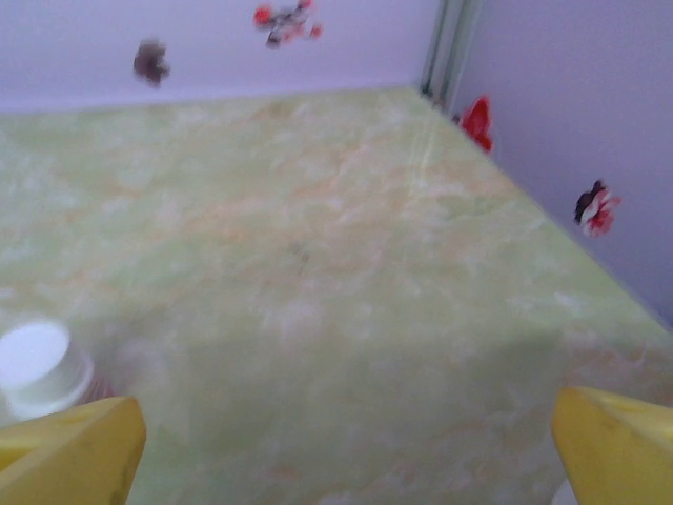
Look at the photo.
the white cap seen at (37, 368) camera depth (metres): 0.134
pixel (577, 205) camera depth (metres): 0.350
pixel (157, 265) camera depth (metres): 0.237
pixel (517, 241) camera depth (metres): 0.276
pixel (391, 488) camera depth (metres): 0.162
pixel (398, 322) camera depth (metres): 0.221
